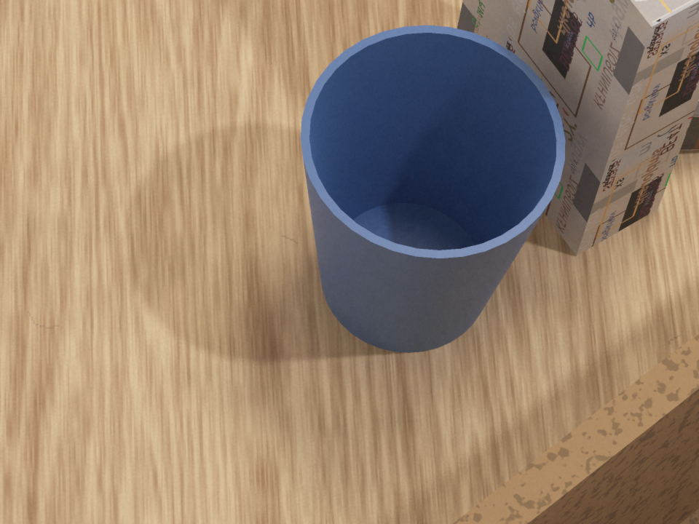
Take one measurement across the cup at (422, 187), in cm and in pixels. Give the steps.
True size ≈ 8.6 cm
Endpoints: (309, 204), (563, 167)
Apparent size = √((563 - 309)² + (204 - 167)²) = 257 px
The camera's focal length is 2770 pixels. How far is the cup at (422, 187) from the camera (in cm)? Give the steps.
Distance = focal length · true size / apparent size = 2770 · 8.6 / 257 = 92.7 cm
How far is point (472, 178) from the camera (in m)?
1.007
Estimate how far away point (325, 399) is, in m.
1.001
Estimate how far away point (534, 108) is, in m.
0.951
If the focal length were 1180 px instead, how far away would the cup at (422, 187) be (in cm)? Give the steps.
Distance = focal length · true size / apparent size = 1180 · 8.6 / 257 = 39.5 cm
